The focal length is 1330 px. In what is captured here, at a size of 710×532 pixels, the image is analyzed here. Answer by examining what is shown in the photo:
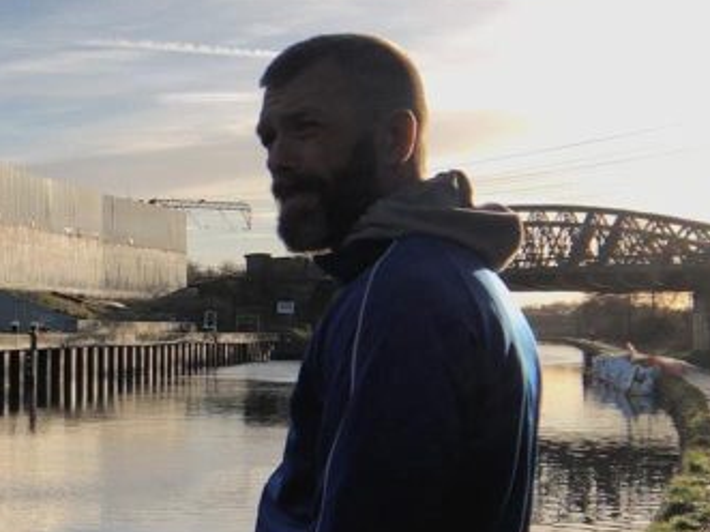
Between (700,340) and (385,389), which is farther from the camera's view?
(700,340)

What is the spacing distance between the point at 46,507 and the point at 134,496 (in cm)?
165

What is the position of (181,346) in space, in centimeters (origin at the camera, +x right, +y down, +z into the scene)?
(-824, 383, 6348)

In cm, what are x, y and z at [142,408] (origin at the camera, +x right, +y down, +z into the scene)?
(-577, 391, 3618)

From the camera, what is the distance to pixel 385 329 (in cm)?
180

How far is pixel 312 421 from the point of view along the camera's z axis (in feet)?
6.64

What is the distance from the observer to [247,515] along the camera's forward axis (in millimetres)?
15073

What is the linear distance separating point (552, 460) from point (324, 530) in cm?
2154

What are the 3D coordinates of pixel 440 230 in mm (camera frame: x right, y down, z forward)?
(115, -49, 1959)

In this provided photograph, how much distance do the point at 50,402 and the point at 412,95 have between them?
37.1 metres

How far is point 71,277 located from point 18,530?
56.0 meters

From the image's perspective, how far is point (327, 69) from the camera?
7.14 ft

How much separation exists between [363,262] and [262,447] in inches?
901

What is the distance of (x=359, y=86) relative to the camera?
2.17 metres

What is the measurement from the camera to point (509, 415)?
188 cm

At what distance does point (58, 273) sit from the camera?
2610 inches

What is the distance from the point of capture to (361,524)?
177cm

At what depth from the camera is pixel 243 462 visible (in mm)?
21651

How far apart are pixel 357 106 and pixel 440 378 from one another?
56 cm
